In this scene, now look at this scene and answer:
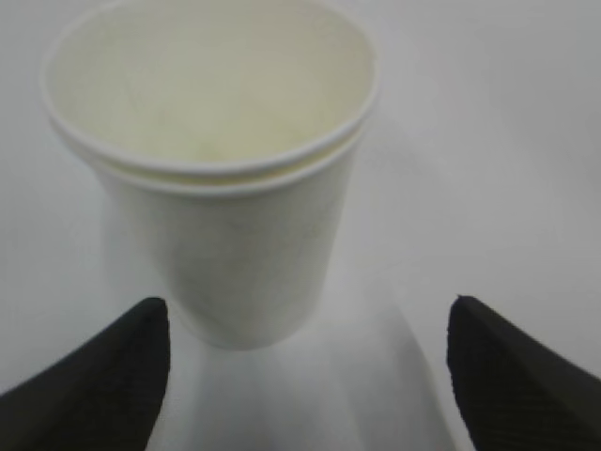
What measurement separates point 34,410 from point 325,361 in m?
0.10

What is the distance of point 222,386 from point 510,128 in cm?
17.8

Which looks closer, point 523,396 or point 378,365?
point 523,396

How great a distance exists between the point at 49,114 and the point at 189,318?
0.14 m

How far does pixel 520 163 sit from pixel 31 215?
21.2 centimetres

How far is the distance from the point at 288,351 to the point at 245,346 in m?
0.01

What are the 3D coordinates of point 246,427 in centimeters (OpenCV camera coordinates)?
(-1.6, 6.4, 13.7)

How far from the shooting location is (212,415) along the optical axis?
5.46 inches

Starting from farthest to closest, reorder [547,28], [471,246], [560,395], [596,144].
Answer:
[547,28], [596,144], [471,246], [560,395]

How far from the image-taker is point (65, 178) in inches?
8.08

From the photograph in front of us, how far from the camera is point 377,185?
0.20 metres

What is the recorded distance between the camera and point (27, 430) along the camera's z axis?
6.4 cm

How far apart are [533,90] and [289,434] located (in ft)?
0.70

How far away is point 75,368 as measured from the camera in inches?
3.19

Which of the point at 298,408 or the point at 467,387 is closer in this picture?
the point at 467,387

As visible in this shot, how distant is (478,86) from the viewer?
250 millimetres

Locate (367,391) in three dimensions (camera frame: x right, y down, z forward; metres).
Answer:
(0.021, 0.056, 0.143)

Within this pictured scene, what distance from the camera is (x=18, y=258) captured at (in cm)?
17.7

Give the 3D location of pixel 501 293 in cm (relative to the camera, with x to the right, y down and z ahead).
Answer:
(7.2, 3.0, 16.6)

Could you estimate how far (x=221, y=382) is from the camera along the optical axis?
145 mm

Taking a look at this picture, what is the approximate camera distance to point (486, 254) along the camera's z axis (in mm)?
177

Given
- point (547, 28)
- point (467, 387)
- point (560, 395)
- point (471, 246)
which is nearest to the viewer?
point (560, 395)

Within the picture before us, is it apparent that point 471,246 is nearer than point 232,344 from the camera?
No
